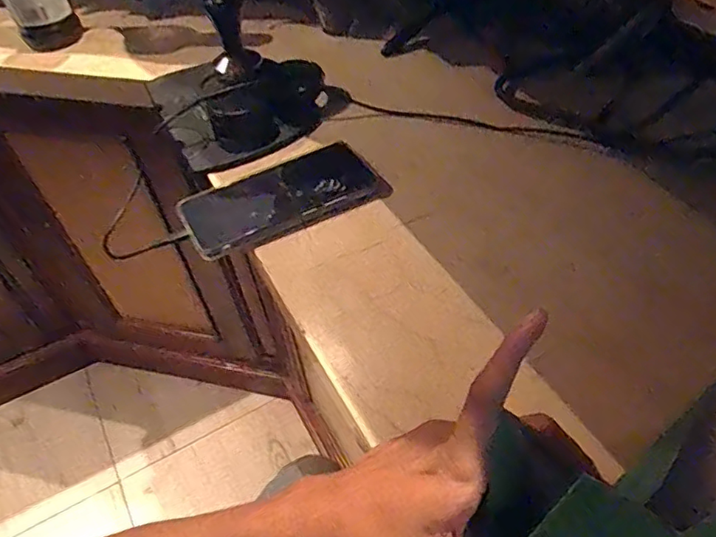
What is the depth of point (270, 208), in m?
0.508
